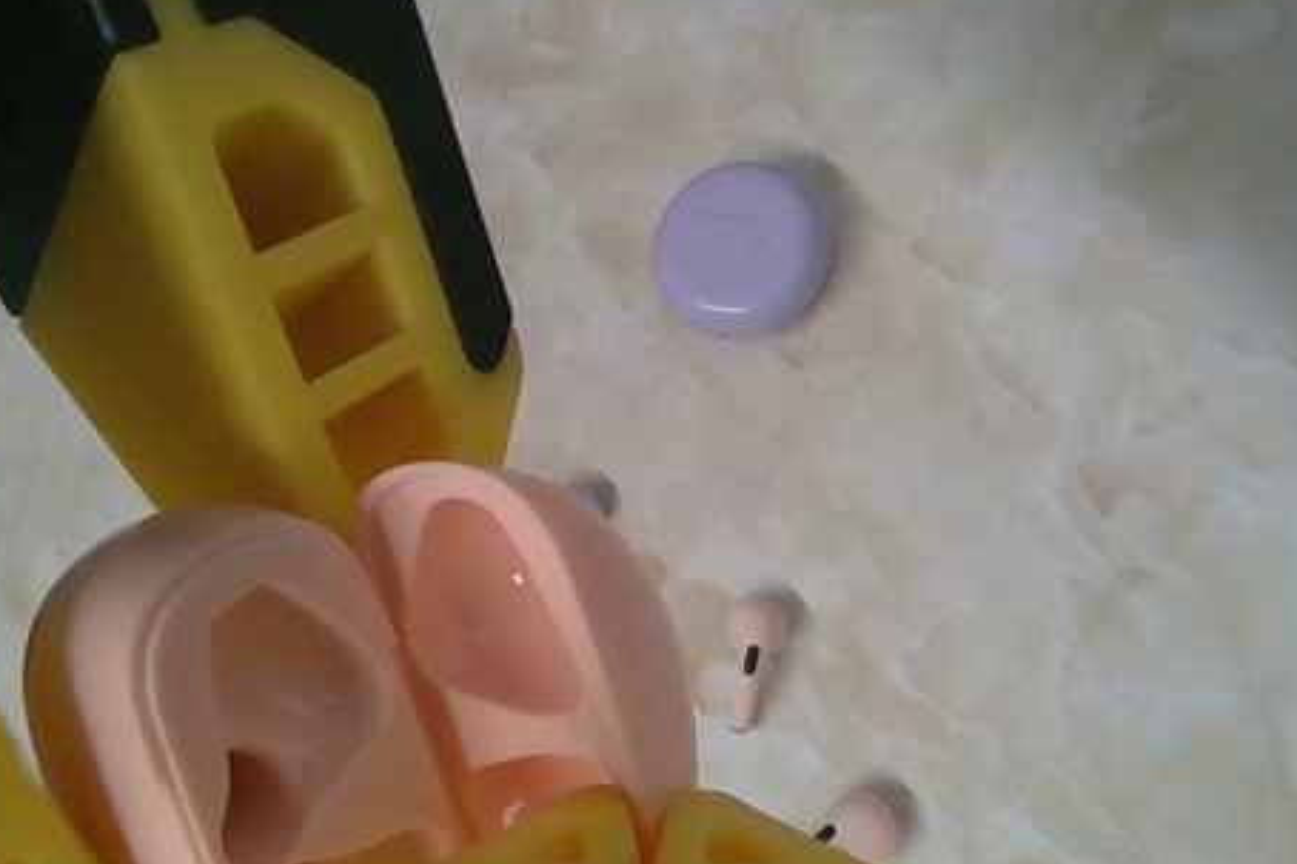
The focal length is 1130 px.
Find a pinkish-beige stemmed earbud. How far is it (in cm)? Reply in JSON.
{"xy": [753, 620], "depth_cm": 28.6}
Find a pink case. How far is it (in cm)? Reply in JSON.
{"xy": [280, 720], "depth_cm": 8.3}
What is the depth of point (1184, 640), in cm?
25.2
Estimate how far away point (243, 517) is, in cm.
7.9
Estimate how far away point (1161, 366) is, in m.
0.27
